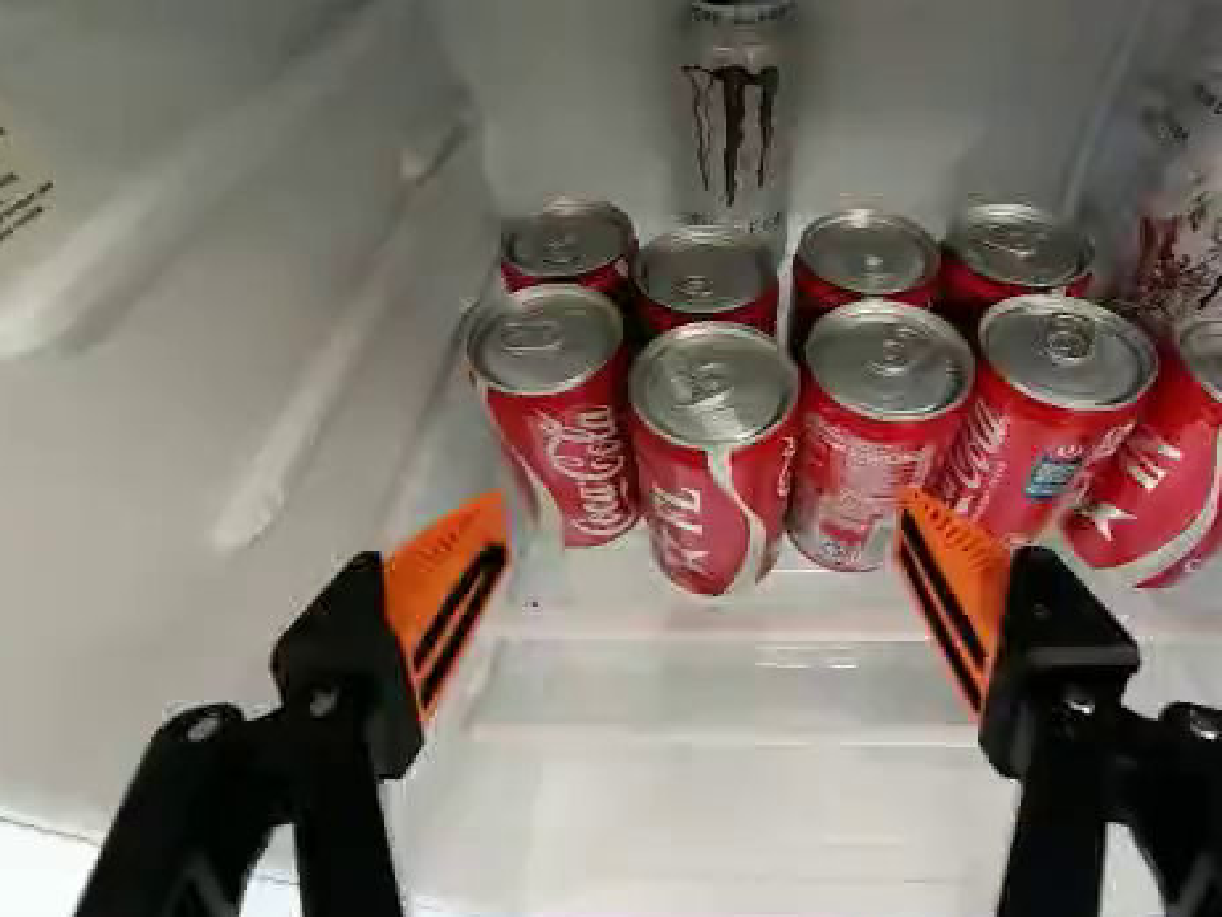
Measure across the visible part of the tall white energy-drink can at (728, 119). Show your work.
Physical span ≈ 5.2 cm
Opposite edges: (685, 117), (782, 122)
Span in pixels = √((782 - 685)² + (122 - 117)²) = 97 px
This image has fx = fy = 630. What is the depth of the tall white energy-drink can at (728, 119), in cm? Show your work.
Distance from the camera = focal length × physical span / span in pixels = 630 × 5.2 / 97 = 33.8 cm
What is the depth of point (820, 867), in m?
0.481
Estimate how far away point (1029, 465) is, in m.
0.208
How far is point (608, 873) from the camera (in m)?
0.479
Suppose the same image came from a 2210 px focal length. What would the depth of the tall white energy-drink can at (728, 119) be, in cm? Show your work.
Distance from the camera = focal length × physical span / span in pixels = 2210 × 5.2 / 97 = 118.5 cm
